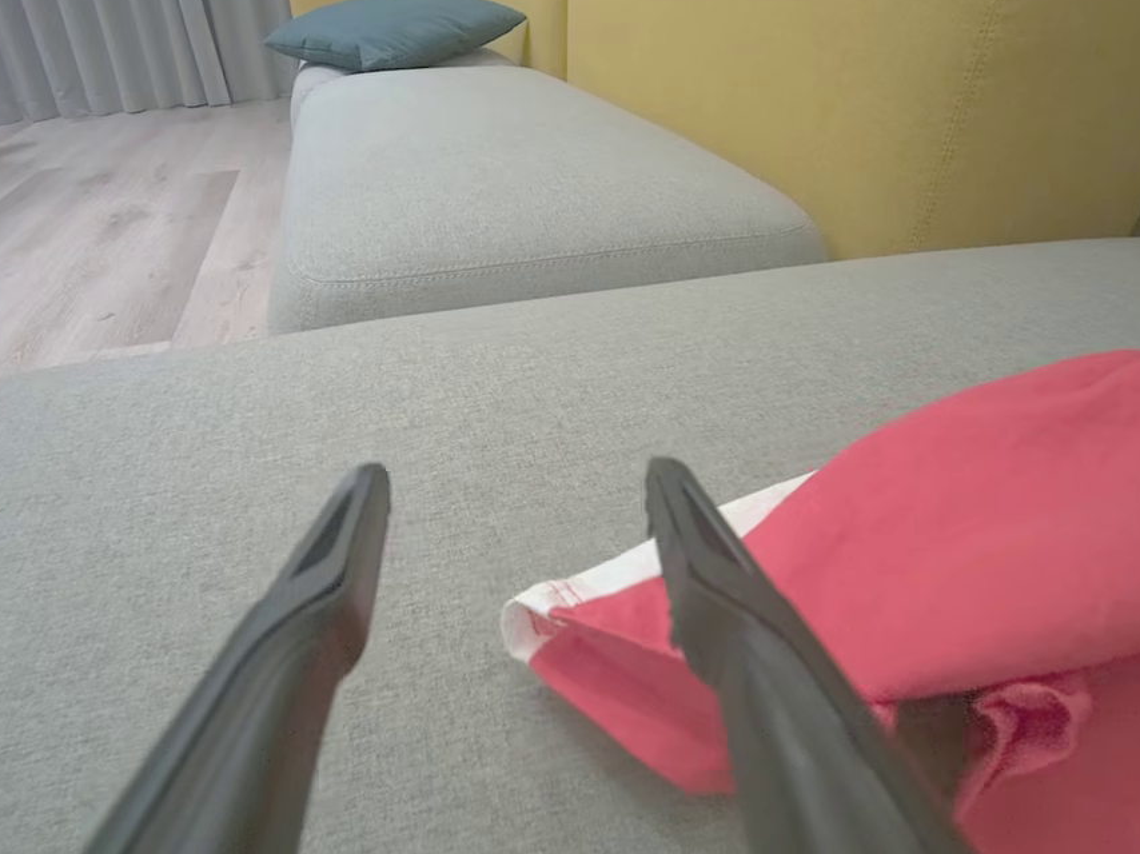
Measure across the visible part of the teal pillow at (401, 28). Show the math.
True span ~ 65.2 cm
Edge pixels: (267, 38), (524, 19)
Apparent span = sqrt((524 - 267)**2 + (38 - 19)**2) = 258 px
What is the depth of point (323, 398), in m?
0.33
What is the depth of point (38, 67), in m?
2.98
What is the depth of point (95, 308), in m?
1.31
